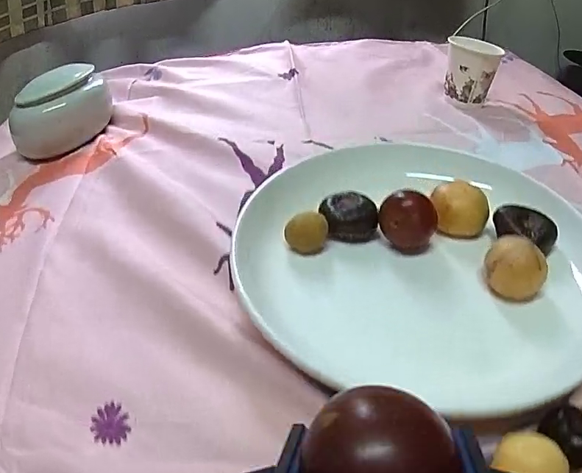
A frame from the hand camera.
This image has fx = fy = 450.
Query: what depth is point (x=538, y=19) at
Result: 114.3 cm
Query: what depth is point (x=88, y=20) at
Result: 101.8 cm
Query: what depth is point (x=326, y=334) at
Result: 25.3 cm
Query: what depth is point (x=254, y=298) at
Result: 24.7 cm
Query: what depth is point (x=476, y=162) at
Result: 35.9 cm
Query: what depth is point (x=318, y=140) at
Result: 45.5 cm
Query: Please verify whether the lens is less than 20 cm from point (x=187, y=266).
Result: No
